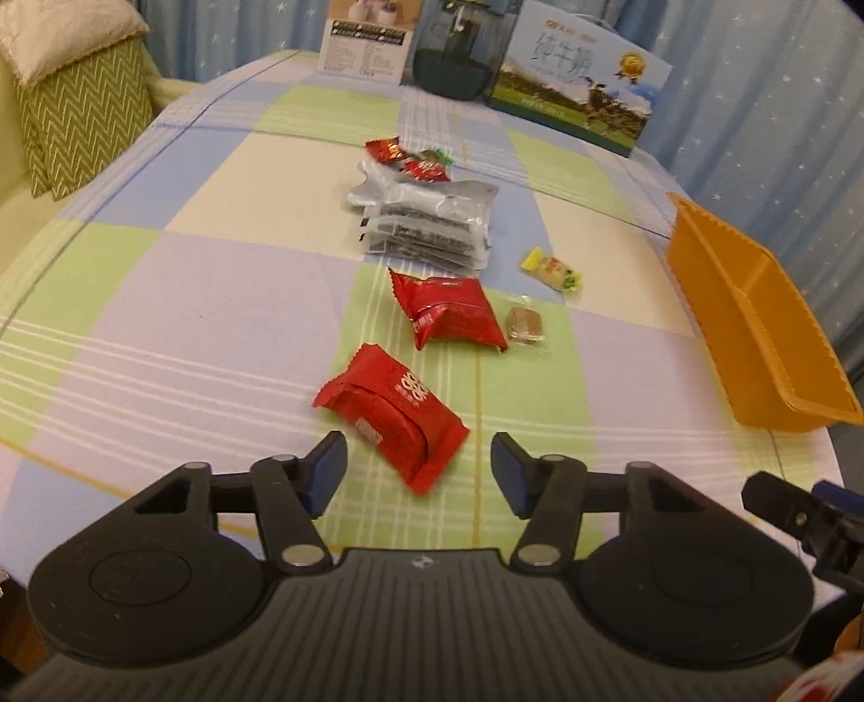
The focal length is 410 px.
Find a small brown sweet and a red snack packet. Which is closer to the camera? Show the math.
Small brown sweet: at (523, 323), depth: about 24.7 cm
Red snack packet: at (379, 396), depth: about 16.9 cm
Comparison: 16.9 < 24.7
Answer: red snack packet
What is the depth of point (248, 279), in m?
0.224
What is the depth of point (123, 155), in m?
0.280
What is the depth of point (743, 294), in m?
0.400
